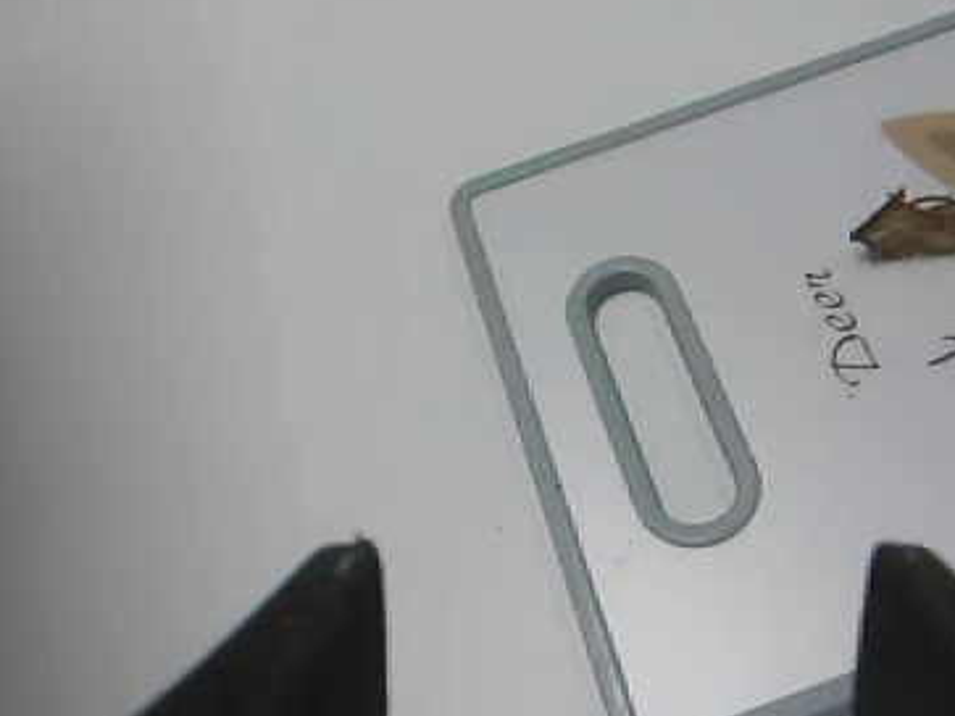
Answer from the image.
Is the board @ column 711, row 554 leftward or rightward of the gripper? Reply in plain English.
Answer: Easy: right.
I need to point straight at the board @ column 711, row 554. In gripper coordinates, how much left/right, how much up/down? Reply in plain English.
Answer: It's 3.2 centimeters right and 13.7 centimeters down.
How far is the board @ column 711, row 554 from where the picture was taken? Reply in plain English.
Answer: It's roughly 39.1 centimeters from the lens.
